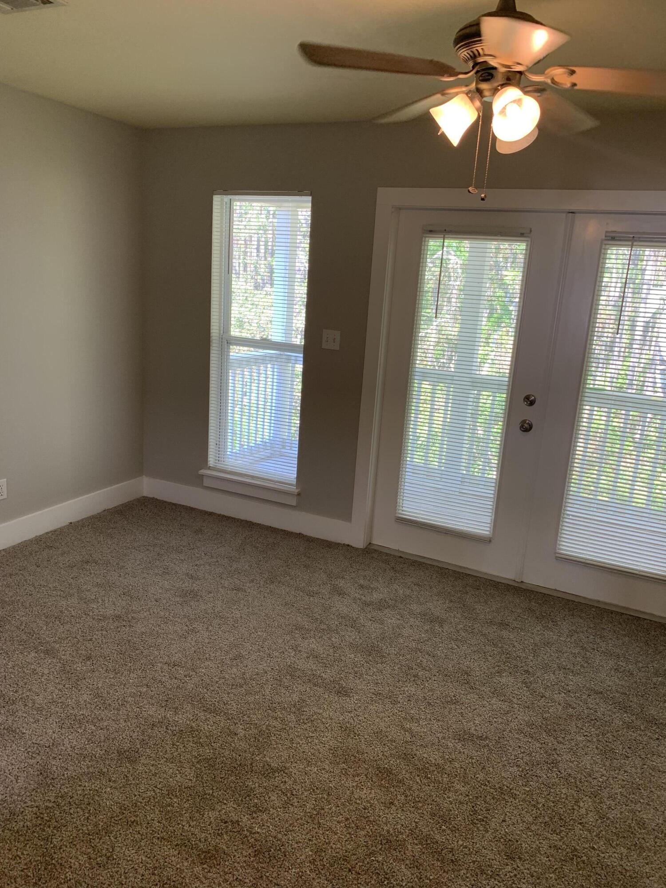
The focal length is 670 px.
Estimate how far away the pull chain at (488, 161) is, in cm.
175.5
